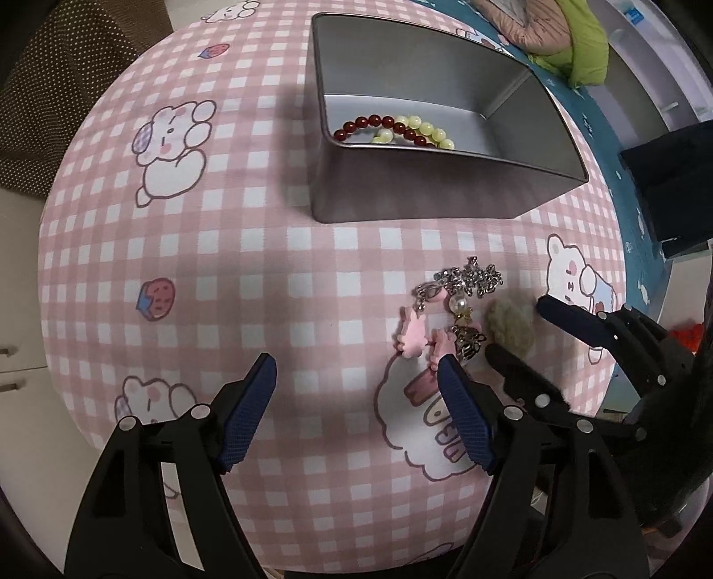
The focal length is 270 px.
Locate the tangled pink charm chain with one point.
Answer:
[462, 304]

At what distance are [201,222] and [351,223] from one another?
8.1cm

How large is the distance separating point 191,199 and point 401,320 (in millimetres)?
132

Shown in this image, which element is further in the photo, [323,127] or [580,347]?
[580,347]

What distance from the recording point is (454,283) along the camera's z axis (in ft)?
0.48

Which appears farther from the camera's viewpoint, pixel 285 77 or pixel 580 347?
pixel 580 347

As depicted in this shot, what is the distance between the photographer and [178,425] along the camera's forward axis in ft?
0.21

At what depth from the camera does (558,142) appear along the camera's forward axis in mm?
113

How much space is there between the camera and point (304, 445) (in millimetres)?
122

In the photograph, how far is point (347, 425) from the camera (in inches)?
5.03

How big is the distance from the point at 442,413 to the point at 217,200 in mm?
171

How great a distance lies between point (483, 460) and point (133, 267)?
18.0 cm

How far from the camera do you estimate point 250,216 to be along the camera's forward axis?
0.429ft

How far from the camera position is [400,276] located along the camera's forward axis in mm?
143

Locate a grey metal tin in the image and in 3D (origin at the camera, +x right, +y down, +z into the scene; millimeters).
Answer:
[400,192], at (18, -40, 110)

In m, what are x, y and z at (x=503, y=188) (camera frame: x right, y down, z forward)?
(0.070, -0.047, 0.111)

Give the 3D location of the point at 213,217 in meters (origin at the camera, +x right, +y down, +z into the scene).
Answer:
(-0.075, -0.036, 0.127)

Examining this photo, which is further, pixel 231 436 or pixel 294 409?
pixel 294 409

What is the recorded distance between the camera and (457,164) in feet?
0.29
